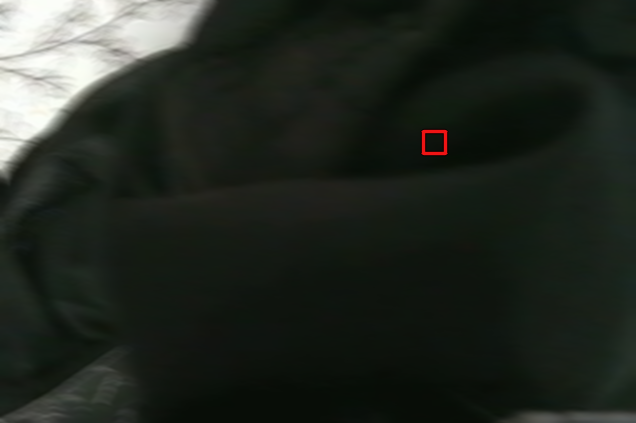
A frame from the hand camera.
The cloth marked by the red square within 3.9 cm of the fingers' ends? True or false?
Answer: False
